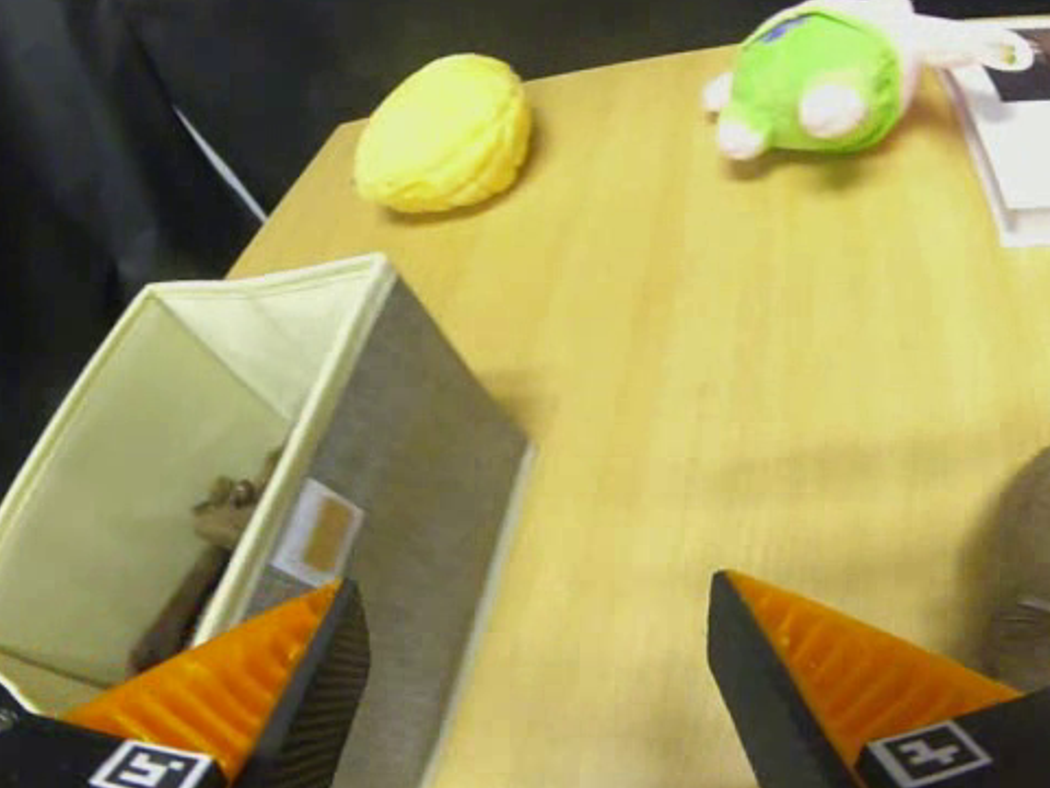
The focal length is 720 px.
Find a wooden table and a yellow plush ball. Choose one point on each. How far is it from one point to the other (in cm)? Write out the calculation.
Wooden table: pixel (797, 353), depth ≈ 38.8 cm
Yellow plush ball: pixel (442, 130), depth ≈ 56.9 cm
Gap in the image plane ≈ 29.4 cm
Depth gap = 56.9 - 38.8 = 18.1 cm
Total distance = sqrt(gap in the image plane^2 + depth gap^2) = sqrt(29.4^2 + 18.1^2) = 34.5 cm
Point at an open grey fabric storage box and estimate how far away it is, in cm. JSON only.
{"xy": [401, 462], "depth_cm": 29.8}
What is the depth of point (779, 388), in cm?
37.6
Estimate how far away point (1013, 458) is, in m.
0.285
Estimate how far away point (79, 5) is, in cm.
84.8
